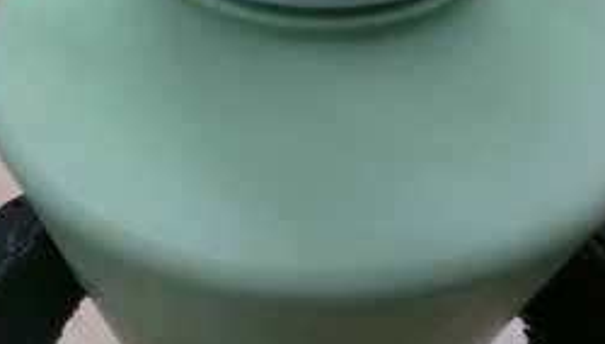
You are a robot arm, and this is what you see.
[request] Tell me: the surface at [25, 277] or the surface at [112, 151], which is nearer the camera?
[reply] The surface at [112, 151]
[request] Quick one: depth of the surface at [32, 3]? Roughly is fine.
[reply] ~6 centimeters
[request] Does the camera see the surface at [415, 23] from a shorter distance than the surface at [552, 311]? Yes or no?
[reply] Yes
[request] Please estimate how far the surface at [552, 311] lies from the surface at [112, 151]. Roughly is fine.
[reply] ~7 centimeters
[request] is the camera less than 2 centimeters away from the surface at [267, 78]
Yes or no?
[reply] No
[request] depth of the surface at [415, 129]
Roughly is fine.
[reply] ~5 centimeters
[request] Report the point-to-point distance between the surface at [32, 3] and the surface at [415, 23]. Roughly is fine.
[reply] ~4 centimeters
